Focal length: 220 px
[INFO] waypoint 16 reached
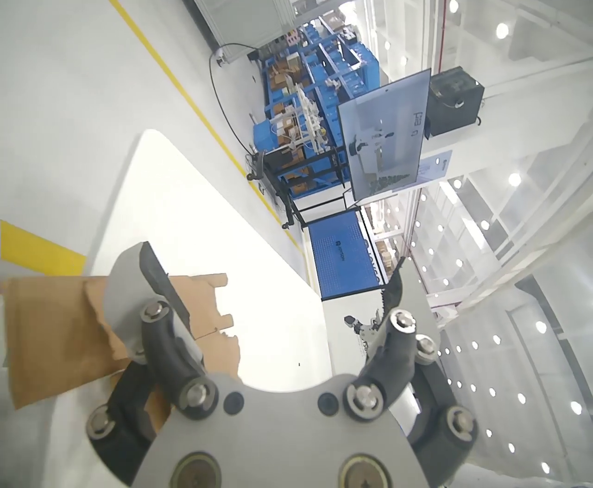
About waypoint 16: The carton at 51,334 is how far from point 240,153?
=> 244.6 cm
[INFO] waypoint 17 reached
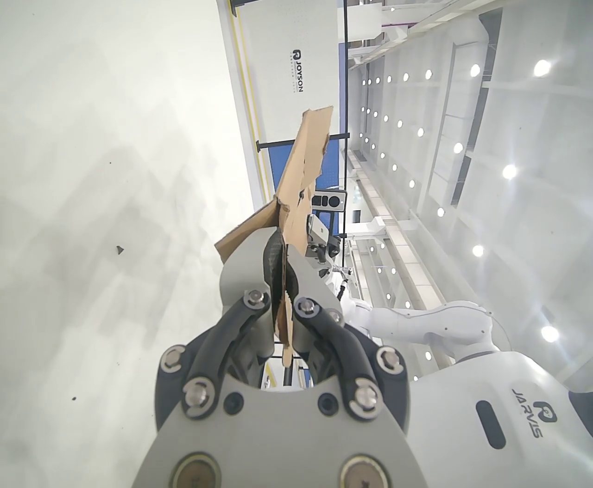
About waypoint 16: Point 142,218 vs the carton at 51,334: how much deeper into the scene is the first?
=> 9.4 cm
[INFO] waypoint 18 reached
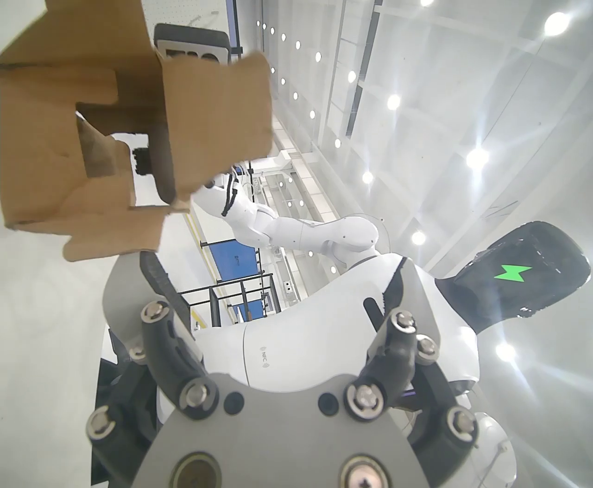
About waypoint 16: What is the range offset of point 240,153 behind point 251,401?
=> 226.2 cm
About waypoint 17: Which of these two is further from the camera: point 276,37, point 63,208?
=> point 276,37
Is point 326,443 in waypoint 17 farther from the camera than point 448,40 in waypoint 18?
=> no
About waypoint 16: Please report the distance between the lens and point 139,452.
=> 5.7 cm
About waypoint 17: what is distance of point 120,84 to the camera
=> 19.7 cm
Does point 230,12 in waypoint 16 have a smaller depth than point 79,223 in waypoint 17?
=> no
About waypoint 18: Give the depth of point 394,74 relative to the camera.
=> 397.8 cm
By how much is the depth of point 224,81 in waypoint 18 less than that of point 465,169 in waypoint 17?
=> 450.7 cm
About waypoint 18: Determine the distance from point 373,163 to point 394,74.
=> 167.5 cm
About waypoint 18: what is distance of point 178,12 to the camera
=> 187.1 cm
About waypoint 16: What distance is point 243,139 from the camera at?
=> 255.8 cm
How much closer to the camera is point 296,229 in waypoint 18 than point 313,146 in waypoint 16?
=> 212.8 cm
